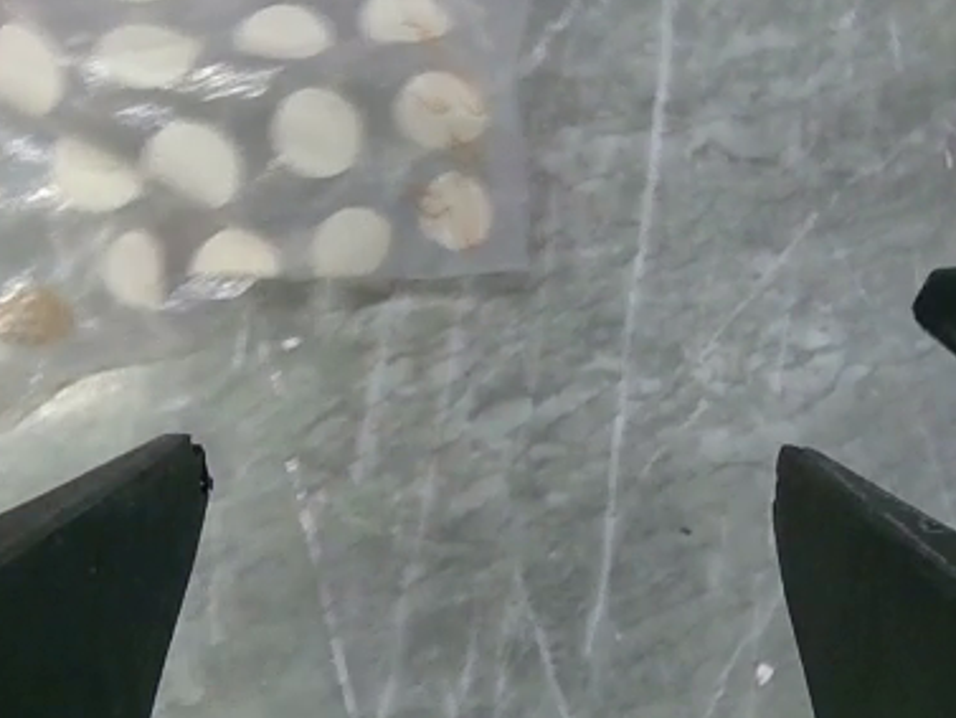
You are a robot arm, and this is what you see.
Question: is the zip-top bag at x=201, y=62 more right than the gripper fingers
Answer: no

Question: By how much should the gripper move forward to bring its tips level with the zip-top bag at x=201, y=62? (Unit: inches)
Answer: 7.5 inches

